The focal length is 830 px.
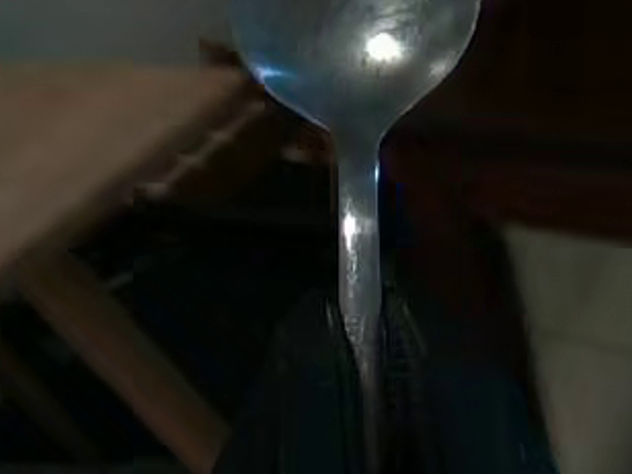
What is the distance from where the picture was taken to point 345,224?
0.114 metres

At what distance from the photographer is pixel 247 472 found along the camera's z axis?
0.075m

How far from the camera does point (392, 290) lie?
9.9 cm

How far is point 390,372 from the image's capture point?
0.089 meters

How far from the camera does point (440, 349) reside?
88mm

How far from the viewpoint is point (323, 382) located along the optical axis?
3.20 inches

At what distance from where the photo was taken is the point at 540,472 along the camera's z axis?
0.077 metres

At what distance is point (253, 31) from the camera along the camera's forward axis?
12.7cm
